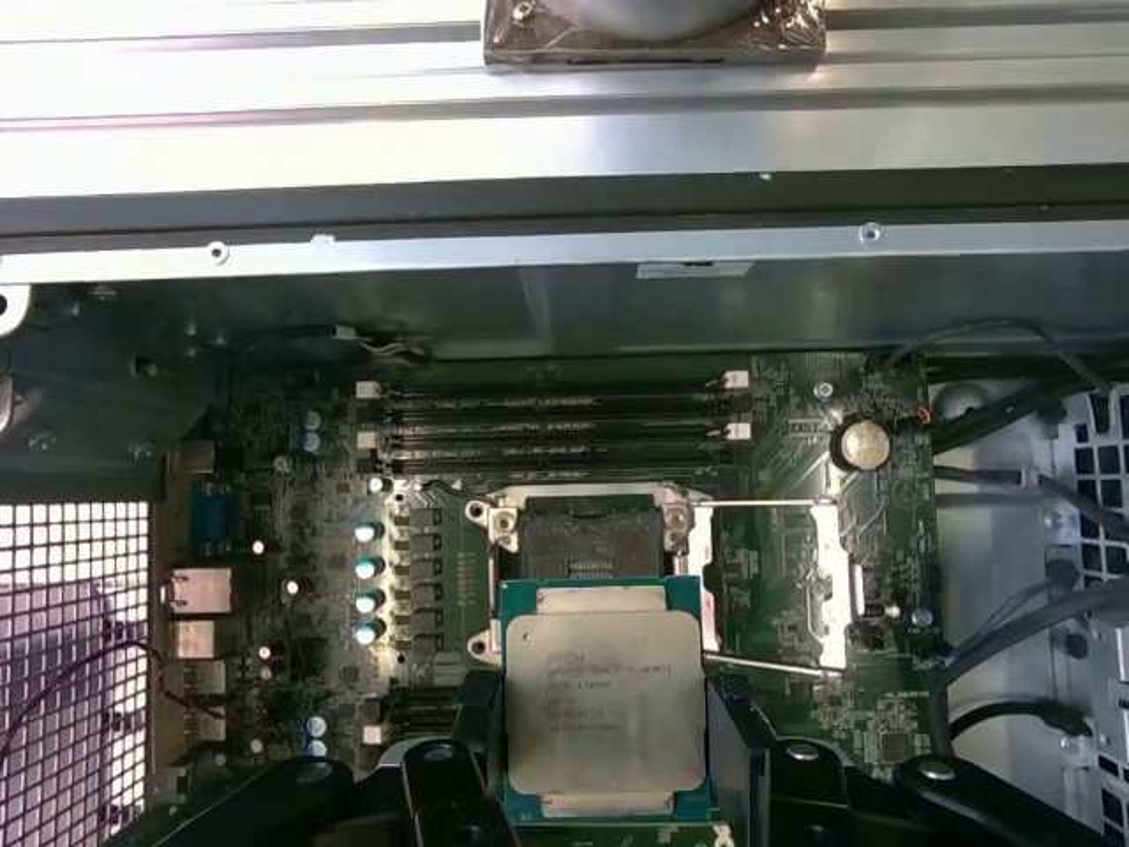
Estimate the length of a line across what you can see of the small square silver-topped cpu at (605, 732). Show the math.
Actual size ≈ 4.4 cm
Opposite edges: (601, 613), (609, 814)
Apparent size = √((609 − 601)² + (814 − 613)²) = 201 px
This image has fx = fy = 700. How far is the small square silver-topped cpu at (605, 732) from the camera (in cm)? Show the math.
Depth = focal length × actual size ÷ apparent size = 700 × 4.4 ÷ 201 = 15.3 cm
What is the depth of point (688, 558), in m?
0.280
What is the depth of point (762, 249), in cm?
14.7
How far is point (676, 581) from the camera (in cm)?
16.4
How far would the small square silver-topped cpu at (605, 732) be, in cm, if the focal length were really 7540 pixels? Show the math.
Depth = focal length × actual size ÷ apparent size = 7540 × 4.4 ÷ 201 = 165.1 cm
